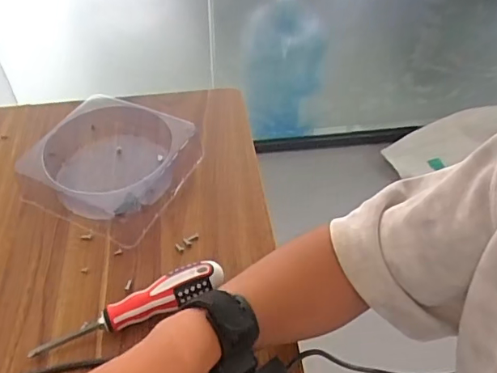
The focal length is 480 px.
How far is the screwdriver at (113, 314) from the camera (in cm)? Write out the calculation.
Edge pixels: (33, 357), (216, 262)
True size parallel to the image plane: about 19.2 cm
Size in pixels = sqrt((216 - 33)^2 + (357 - 262)^2) = 206 px
Distance = focal length * true size / size in pixels = 480 * 19.2 / 206 = 44.7 cm
